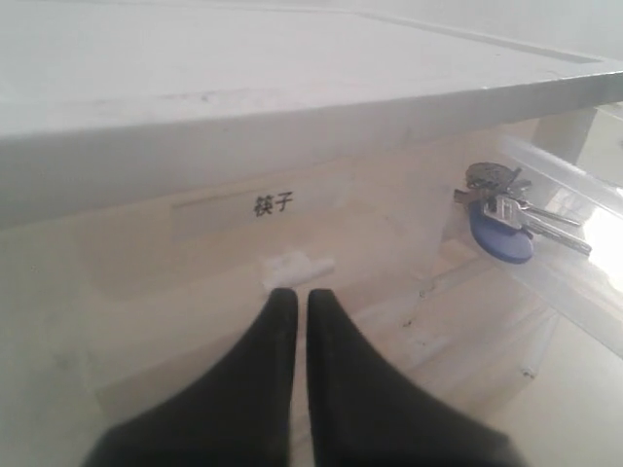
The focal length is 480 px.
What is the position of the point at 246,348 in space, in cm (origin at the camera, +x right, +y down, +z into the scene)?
(-1.1, 2.4, 8.4)

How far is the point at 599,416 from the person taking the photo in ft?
1.116

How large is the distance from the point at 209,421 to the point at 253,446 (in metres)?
0.010

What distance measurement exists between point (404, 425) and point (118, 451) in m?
0.032

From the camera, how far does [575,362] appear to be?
0.388 metres

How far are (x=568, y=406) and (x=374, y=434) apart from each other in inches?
14.18

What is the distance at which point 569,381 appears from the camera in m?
0.368

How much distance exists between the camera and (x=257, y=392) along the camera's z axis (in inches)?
2.71

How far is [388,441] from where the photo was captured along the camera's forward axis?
0.052 meters

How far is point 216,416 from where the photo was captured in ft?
0.199

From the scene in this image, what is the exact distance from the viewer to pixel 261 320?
9.6cm

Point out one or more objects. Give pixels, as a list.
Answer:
- black-lettered drawer [147, 282]
- keys [510, 209]

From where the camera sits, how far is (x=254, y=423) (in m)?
0.059

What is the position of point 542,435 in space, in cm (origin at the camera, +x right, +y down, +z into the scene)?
(15.5, 14.9, 32.2)
